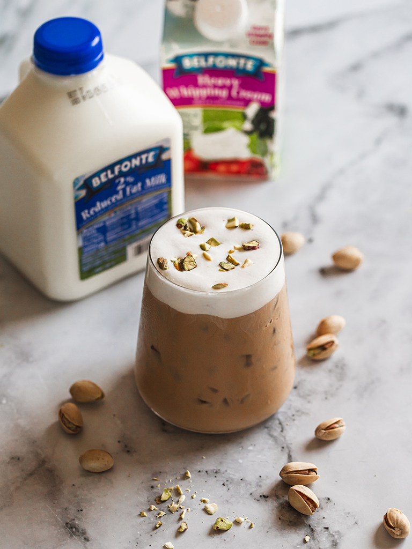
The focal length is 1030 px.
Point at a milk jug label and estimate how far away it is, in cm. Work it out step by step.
Pixel: (122, 207)
Opposite edges: (80, 277), (167, 138)
Size in pixels = √((167 - 80)² + (277 - 138)²) = 164 px
Actual size ≈ 10.0 cm
Depth = focal length × actual size / size in pixels = 1030 × 10.0 / 164 = 62.8 cm
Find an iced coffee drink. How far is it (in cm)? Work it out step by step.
Pixel: (214, 323)
Opposite edges: (214, 431), (215, 207)
Size in pixels = √((215 - 214)² + (431 - 207)²) = 224 px
Actual size ≈ 11.5 cm
Depth = focal length × actual size / size in pixels = 1030 × 11.5 / 224 = 52.9 cm
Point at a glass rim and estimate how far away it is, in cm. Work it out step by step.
Pixel: (210, 291)
Opposite edges: (147, 257), (282, 250)
Size in pixels = √((282 - 147)² + (257 - 250)²) = 135 px
Actual size ≈ 6.9 cm
Depth = focal length × actual size / size in pixels = 1030 × 6.9 / 135 = 52.6 cm
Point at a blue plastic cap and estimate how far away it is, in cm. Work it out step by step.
Pixel: (67, 46)
Opposite edges: (32, 48), (102, 44)
Size in pixels = √((102 - 32)² + (48 - 44)²) = 70 px
Actual size ≈ 3.9 cm
Depth = focal length × actual size / size in pixels = 1030 × 3.9 / 70 = 57.4 cm
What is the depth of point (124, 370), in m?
0.597
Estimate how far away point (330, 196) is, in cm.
72.0
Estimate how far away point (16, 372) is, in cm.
59.4
